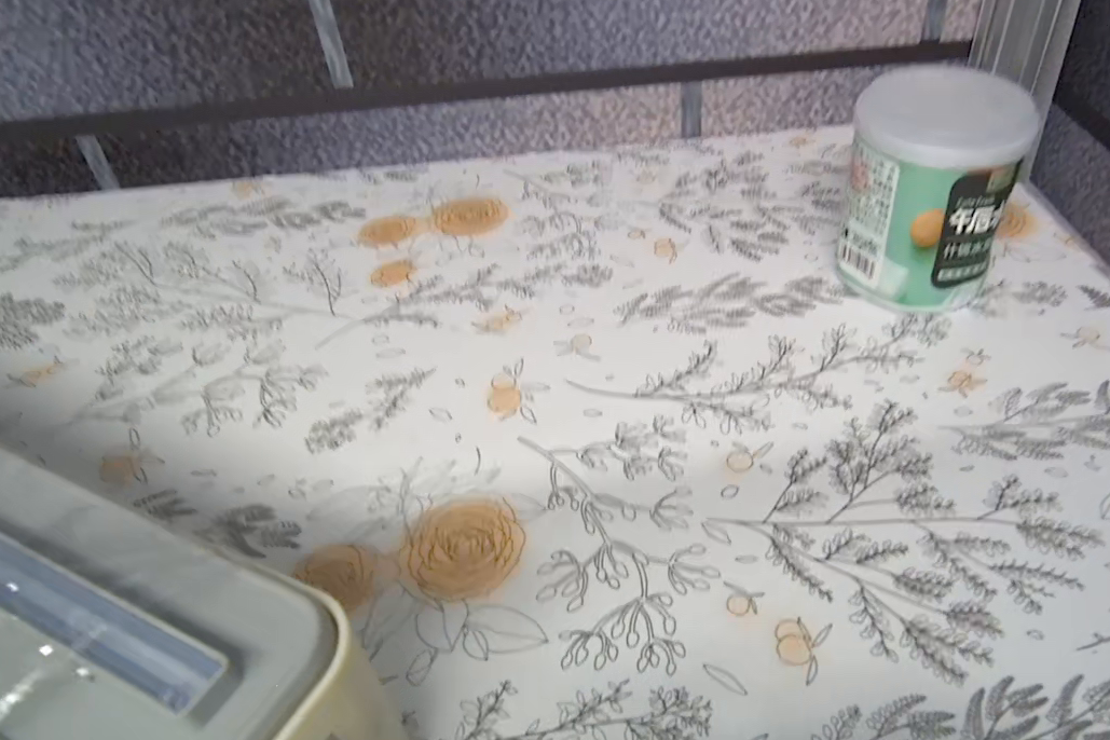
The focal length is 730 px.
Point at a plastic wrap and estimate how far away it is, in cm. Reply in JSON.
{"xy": [148, 682], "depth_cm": 14.0}
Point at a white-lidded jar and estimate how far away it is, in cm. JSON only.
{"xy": [946, 124], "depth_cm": 26.9}
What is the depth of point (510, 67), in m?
0.440
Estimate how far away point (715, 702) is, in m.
0.195
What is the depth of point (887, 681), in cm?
19.8
